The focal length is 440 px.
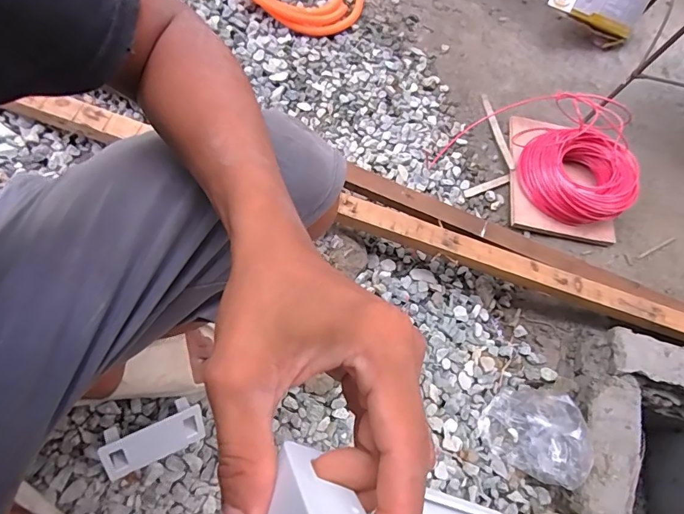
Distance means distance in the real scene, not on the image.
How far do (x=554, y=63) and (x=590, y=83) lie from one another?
0.355 feet

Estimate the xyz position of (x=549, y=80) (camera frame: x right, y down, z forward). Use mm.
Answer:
(544, -461, 1141)

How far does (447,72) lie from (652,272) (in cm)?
68.2

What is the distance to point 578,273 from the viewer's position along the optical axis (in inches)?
31.62

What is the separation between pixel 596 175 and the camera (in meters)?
0.955

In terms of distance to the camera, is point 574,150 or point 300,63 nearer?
point 574,150

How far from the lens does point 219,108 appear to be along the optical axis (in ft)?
0.884

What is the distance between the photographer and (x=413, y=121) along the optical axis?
3.402 ft

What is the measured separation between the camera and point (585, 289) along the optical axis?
777mm

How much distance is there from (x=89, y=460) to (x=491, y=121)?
1.019 m

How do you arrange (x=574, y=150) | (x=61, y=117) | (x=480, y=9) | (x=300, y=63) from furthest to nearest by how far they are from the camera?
(x=480, y=9) > (x=300, y=63) > (x=574, y=150) > (x=61, y=117)

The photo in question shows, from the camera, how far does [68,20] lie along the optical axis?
247 millimetres

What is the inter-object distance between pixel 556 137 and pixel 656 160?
0.346 metres

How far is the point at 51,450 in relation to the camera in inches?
22.53

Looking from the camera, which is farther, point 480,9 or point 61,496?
point 480,9

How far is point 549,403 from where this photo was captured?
0.740m

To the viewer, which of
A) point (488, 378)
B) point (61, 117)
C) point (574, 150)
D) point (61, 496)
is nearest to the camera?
point (61, 496)

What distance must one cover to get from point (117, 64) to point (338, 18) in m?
1.000

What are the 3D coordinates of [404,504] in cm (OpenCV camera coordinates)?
(2.0, 7.6, 13.6)

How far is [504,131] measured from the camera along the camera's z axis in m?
1.070

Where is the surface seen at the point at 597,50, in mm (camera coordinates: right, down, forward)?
(699, -564, 1186)

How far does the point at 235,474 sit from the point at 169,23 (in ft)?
0.909

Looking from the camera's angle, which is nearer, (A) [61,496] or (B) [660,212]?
(A) [61,496]
